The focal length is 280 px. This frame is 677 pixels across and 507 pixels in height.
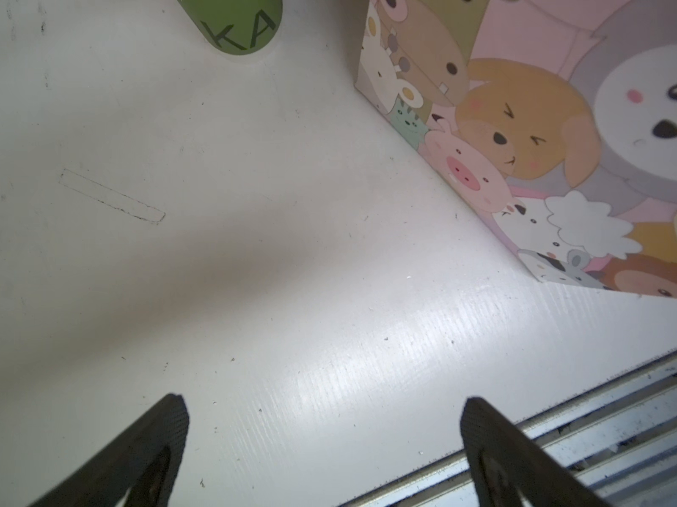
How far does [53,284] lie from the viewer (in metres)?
0.219

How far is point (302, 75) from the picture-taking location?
0.226 meters

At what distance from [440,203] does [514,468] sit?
0.185m

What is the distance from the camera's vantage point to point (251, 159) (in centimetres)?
22.4

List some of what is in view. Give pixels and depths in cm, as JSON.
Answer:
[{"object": "bag", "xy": [556, 153], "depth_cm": 13.2}]

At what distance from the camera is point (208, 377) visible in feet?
0.736

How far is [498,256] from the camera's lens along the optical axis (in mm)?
233

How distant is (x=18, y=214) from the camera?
0.713 feet

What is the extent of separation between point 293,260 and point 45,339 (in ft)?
0.695

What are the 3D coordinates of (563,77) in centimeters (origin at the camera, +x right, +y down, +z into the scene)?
(8.2, -6.0, 10.8)

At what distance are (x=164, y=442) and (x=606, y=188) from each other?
0.190 metres

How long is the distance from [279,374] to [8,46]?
1.091 feet

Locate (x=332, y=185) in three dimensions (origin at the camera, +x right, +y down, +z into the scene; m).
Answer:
(-0.005, -0.051, 0.227)

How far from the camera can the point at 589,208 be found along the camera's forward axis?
141 millimetres

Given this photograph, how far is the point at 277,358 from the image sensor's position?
0.226m
